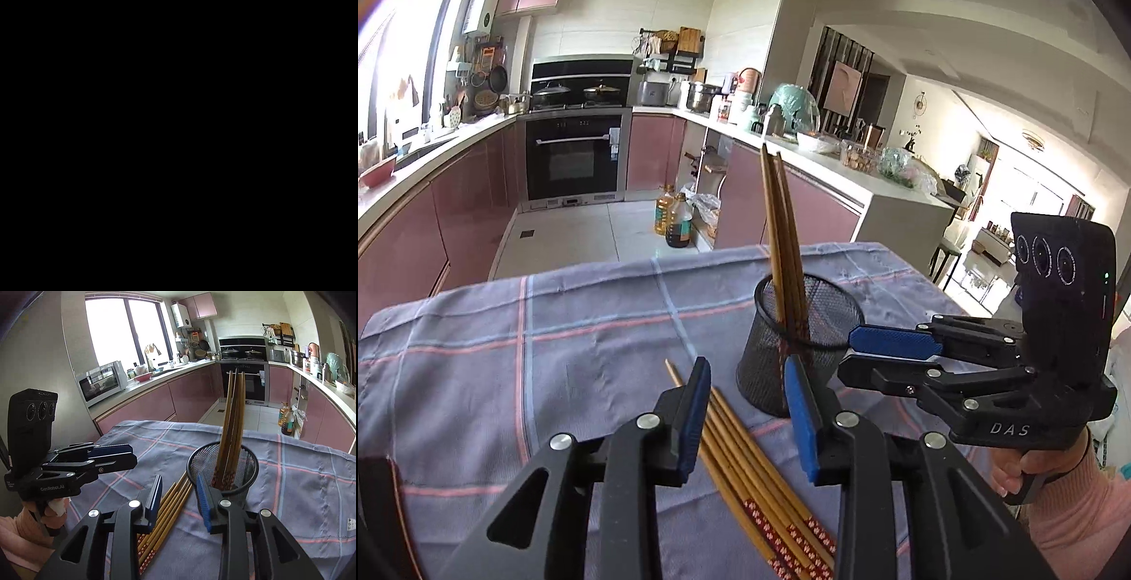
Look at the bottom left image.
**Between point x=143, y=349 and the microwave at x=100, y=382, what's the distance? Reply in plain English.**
122 cm or so.

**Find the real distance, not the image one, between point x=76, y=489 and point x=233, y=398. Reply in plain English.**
Around 21 cm.

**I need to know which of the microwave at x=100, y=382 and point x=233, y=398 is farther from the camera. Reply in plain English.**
The microwave at x=100, y=382, it's more distant.

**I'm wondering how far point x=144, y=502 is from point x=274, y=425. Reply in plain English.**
roughly 197 cm

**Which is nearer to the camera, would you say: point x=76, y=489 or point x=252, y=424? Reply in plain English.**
Point x=76, y=489 is nearer.

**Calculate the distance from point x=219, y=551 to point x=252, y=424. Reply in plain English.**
About 182 cm, straight-line.

